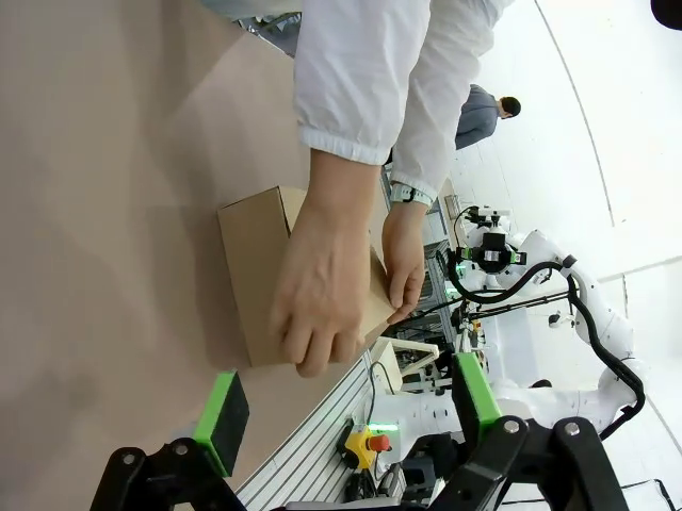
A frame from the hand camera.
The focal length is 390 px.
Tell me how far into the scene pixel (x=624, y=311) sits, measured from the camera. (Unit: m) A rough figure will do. Around 3.40 meters.
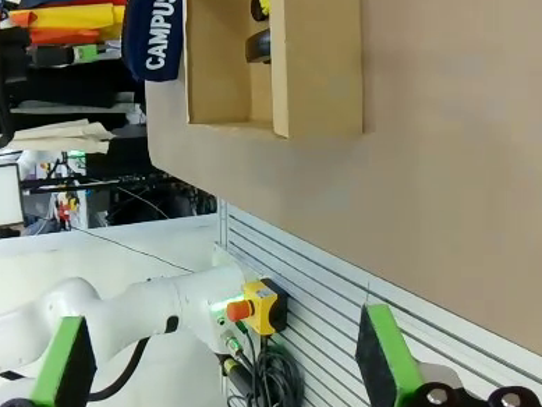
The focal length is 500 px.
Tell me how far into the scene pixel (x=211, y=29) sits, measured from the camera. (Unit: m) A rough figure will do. Around 0.61 meters.
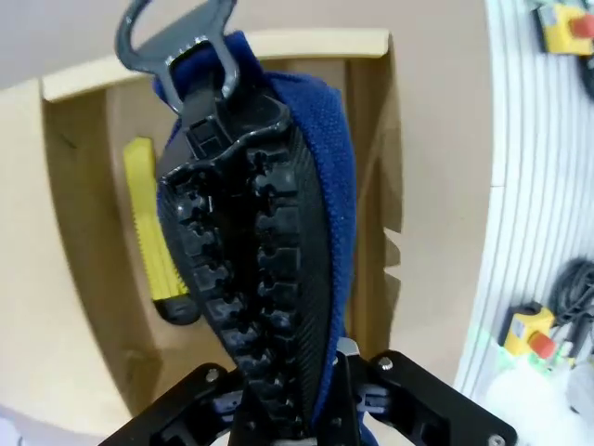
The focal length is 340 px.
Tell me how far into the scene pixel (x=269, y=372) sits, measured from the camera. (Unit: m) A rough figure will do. Around 0.08 meters.
